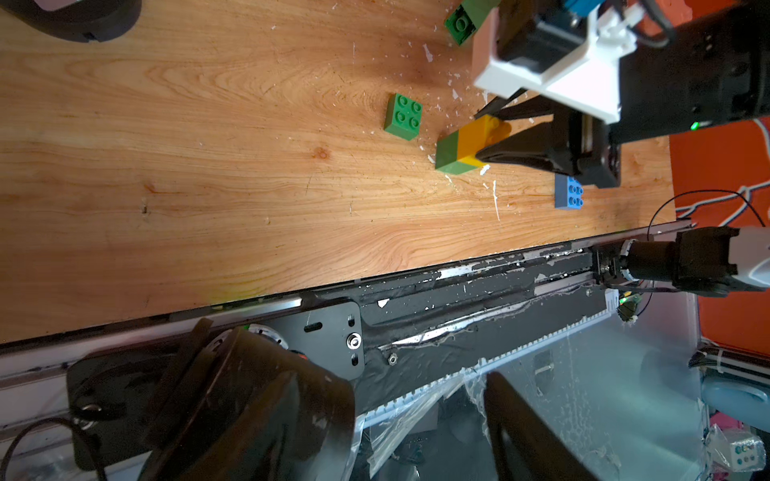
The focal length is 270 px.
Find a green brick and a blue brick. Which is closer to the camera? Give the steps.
Green brick: at (404, 111), depth ~ 27.0 cm
Blue brick: at (568, 189), depth ~ 38.3 cm
Depths: 27.0 < 38.3
Closer to the camera: green brick
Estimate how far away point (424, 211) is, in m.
0.30
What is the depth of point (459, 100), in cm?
32.4
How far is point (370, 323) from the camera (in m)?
0.27
